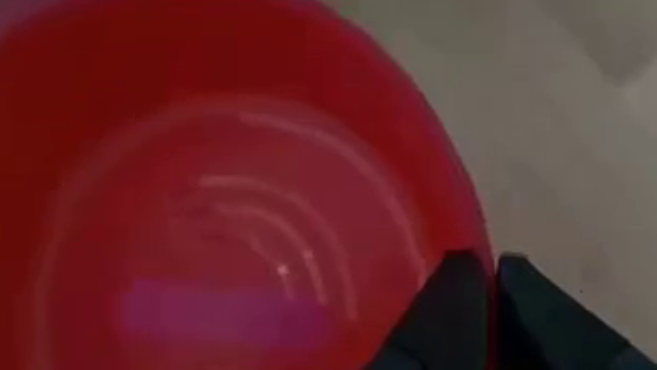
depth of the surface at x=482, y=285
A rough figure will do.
9 cm
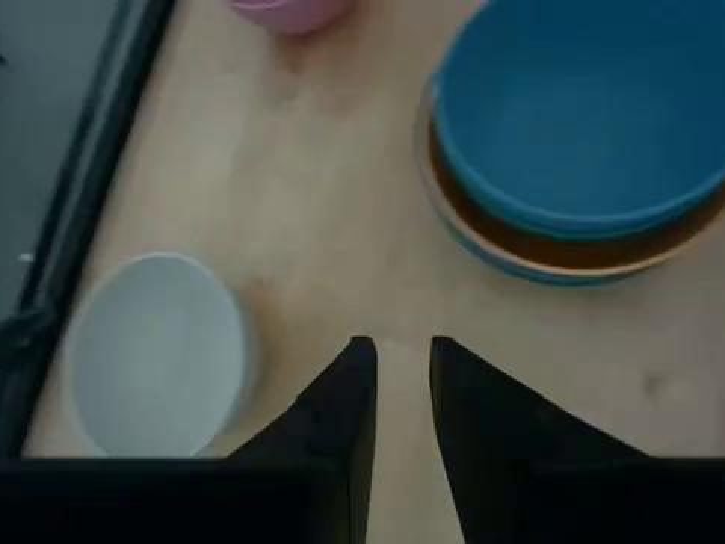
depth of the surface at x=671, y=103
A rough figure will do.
24 cm
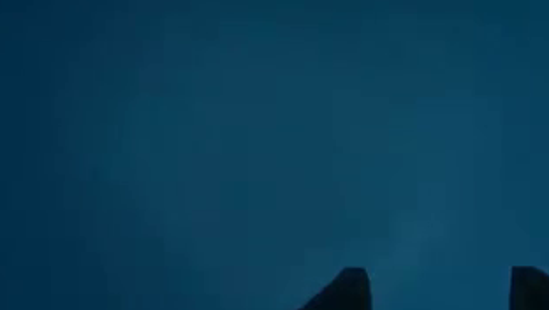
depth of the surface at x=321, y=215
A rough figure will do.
17 cm
